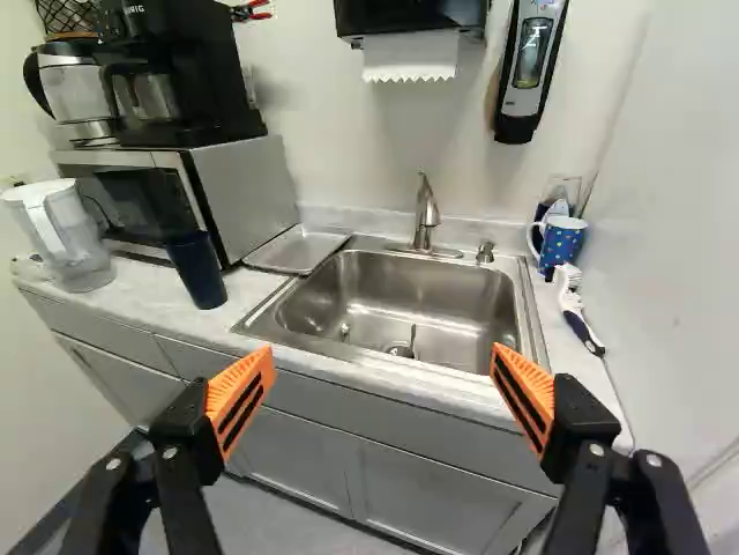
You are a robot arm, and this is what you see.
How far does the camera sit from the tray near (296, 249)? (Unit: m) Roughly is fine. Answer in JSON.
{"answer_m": 0.91}

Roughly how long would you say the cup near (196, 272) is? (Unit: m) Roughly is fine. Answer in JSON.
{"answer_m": 0.18}

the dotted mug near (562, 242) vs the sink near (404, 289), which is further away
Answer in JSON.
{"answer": "sink"}

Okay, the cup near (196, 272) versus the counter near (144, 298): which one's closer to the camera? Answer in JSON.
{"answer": "cup"}

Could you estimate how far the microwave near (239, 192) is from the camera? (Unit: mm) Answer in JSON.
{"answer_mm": 745}

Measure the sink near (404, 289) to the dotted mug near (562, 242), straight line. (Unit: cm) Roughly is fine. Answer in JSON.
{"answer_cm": 45}

